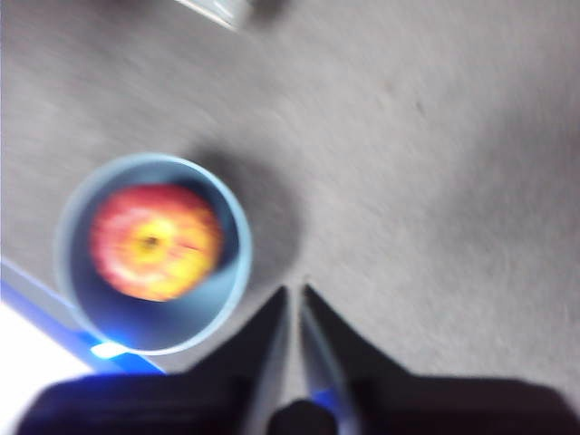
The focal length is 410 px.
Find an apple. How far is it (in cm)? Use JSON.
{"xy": [156, 240], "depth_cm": 24.0}
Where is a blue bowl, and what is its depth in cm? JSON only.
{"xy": [149, 328], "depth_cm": 26.5}
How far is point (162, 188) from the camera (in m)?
0.246
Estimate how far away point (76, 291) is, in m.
0.258
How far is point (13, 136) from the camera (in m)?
0.328
